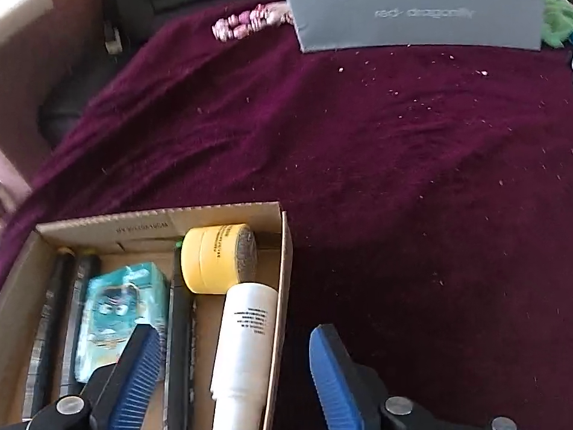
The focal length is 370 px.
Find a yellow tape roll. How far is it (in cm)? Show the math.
Pixel: (211, 259)
Endpoints: (217, 226), (221, 295)
Size in pixels = sqrt((221 - 217)^2 + (295 - 226)^2) = 69 px
True size ≈ 3.8 cm
Distance from the camera = focal length * true size / size in pixels = 370 * 3.8 / 69 = 20.4 cm
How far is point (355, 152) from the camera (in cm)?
25.9
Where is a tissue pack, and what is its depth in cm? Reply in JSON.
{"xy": [118, 316], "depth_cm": 21.4}
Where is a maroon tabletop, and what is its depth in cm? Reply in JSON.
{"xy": [402, 184], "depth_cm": 22.8}
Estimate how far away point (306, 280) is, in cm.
21.3
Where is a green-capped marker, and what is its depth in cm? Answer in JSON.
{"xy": [178, 365], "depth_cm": 19.0}
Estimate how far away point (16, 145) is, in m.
1.119
